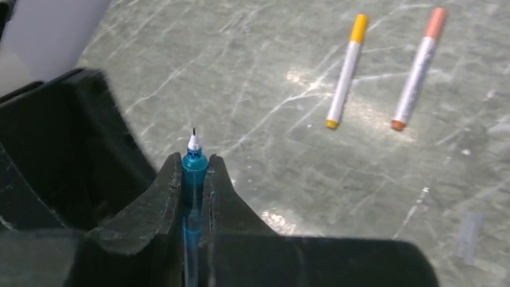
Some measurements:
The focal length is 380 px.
Which direction, right or left, gets the blue pen at <195, 163> over to the orange-ended pen at <425, 53>?
[a] left
[b] right
b
To end up at the blue pen at <195, 163>, should the yellow-ended pen at <357, 38> be nudged left or right?
[a] left
[b] right
a
If a person carried the blue pen at <195, 163> to the orange-ended pen at <425, 53>, would they be moving it farther from the camera or closer to the camera?
[a] farther
[b] closer
a
Depth from the camera, the yellow-ended pen at <357, 38> as reference: is the blue pen at <195, 163> closer or farther?
[a] farther
[b] closer
b
The blue pen at <195, 163> stays where it is. Does the orange-ended pen at <425, 53> need to move up or down in the image to get there?
[a] up
[b] down
b
For moving the blue pen at <195, 163> to the yellow-ended pen at <357, 38>, state the direction in the image: up or down.
[a] up
[b] down
a
